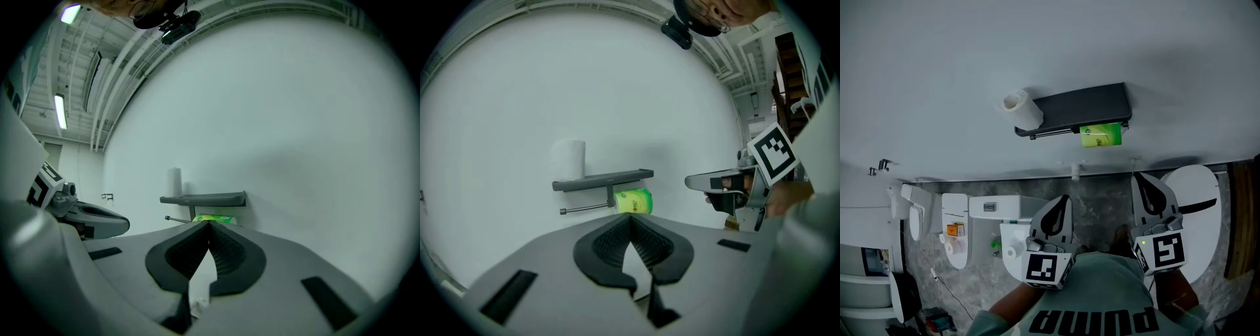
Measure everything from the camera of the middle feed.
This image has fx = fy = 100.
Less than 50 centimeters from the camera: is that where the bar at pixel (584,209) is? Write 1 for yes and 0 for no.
1
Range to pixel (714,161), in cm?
64.8 centimeters
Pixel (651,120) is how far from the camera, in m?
0.408 meters
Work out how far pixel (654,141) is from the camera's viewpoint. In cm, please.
41.4 centimeters
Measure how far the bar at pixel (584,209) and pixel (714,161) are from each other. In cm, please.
91.2 centimeters
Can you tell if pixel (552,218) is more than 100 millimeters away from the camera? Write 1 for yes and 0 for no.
1
